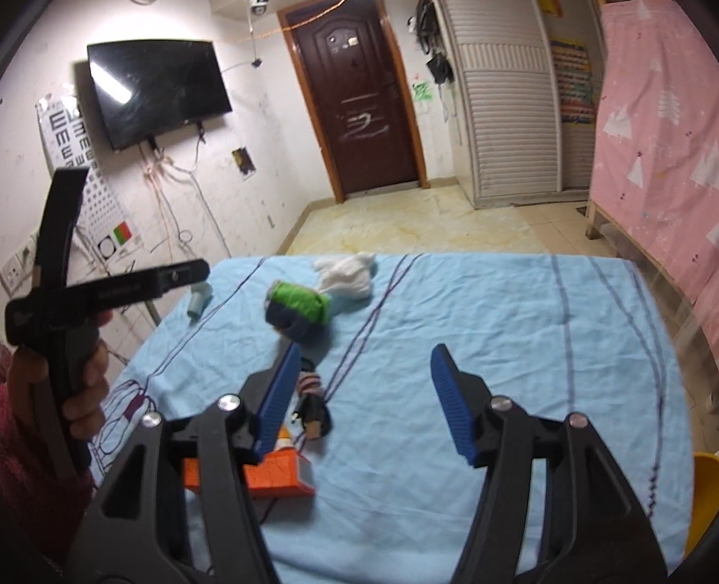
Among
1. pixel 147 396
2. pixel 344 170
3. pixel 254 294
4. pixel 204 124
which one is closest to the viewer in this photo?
pixel 147 396

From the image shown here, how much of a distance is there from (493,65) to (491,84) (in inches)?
5.69

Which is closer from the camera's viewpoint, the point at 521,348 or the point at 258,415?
the point at 258,415

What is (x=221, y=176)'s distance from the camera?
137.8cm

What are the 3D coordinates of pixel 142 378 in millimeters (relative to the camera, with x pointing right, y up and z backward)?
(-257, -104, -244)

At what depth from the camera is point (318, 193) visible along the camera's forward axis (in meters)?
2.589

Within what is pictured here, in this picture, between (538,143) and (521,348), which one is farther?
(538,143)

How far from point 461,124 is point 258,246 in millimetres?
1626

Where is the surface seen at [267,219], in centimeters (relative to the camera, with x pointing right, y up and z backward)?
(-66.3, 51.8, -188.1)

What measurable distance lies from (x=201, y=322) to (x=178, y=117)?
126.4 cm

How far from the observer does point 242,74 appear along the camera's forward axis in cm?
149.5

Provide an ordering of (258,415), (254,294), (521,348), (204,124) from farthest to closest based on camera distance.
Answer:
(204,124) → (254,294) → (521,348) → (258,415)

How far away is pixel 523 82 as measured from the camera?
3.963 ft

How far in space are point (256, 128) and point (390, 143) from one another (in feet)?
3.890

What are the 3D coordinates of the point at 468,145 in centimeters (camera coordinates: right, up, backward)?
(73.7, 99.3, -159.9)

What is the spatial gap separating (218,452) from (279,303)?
17.1 cm

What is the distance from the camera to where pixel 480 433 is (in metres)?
0.069

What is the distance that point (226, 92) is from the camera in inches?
49.08

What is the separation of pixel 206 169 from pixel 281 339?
1.440 m

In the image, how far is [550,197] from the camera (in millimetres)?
1687

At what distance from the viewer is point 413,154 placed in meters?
2.297

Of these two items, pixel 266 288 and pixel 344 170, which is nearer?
pixel 266 288

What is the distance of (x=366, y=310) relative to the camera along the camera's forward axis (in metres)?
0.253
